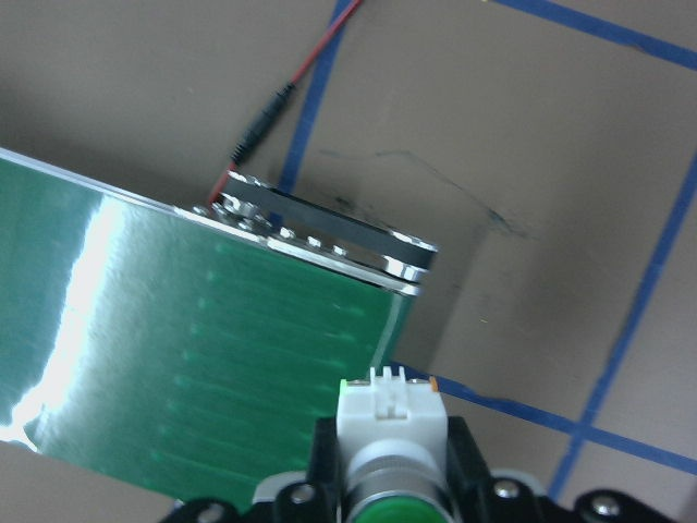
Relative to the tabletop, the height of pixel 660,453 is 0.0 inches.
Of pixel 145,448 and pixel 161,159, pixel 145,448 is higher.
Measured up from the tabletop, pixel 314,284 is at 2.6 inches.
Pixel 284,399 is 2.6 inches above the tabletop.
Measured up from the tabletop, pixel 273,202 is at 1.9 inches.
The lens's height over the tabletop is 12.5 inches.
